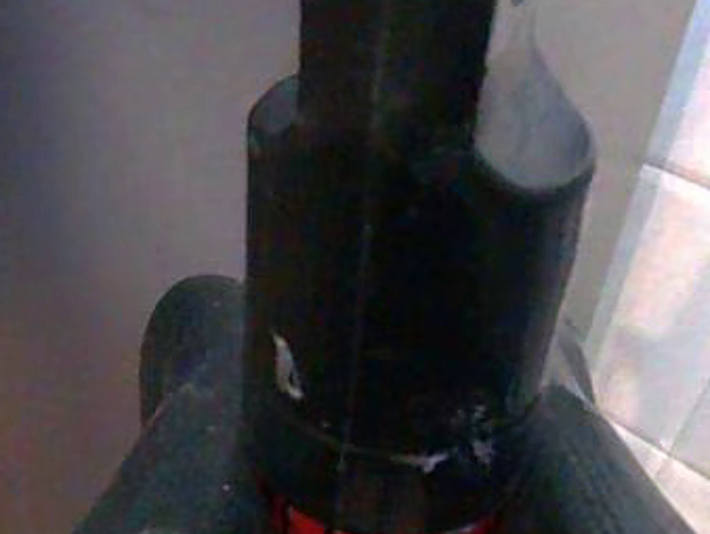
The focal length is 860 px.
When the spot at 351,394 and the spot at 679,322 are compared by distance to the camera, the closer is the spot at 351,394.
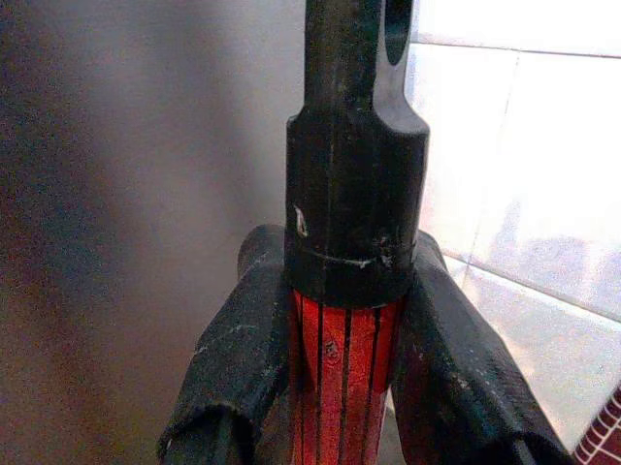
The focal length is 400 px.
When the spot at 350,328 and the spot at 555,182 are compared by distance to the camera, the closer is the spot at 350,328.
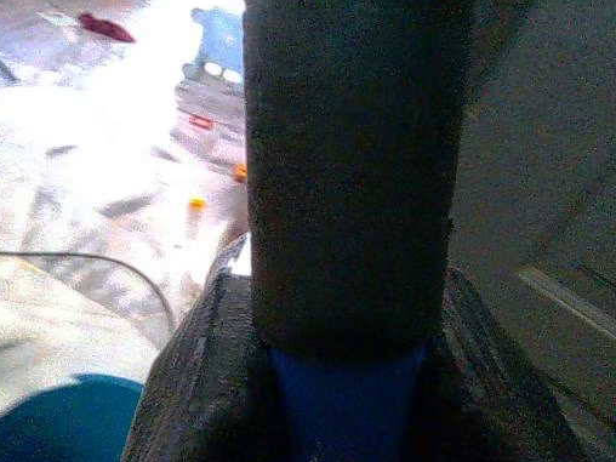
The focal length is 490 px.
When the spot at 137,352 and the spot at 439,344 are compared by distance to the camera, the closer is the spot at 439,344.
